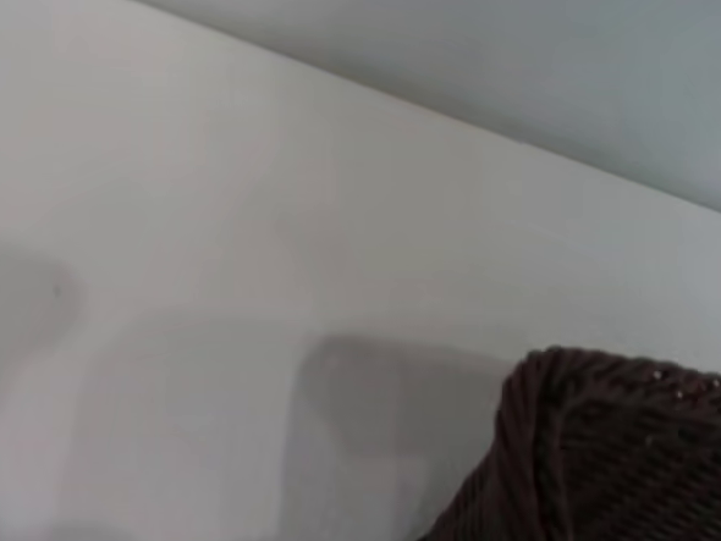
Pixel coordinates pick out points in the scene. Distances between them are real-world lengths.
**Give an estimate of the distance between the spot at pixel column 413, row 216 and the spot at pixel column 40, row 280. Tell me briefly.**
15.2 cm or so.

**Give an estimate of the distance between the spot at pixel column 276, row 258 and the spot at pixel column 56, row 37. Tell me briefly.**
11.0 cm or so.

**Give an estimate of the distance between the spot at pixel column 93, row 7 and the spot at pixel column 464, row 290. Tell me briefly.**
18.2 cm or so.

**How far away does the spot at pixel column 93, row 7 sit from the point where this was shot? Tell me briefly.**
28.1 cm from the camera.

**Could you check if the spot at pixel column 464, row 290 is closer to the camera than 20 cm?**
No

**am i right that the spot at pixel column 413, row 216 is further from camera than the spot at pixel column 56, row 37**
Yes

**Is it the case that the spot at pixel column 276, row 258 is closer to the camera than the spot at pixel column 40, row 280?**
No

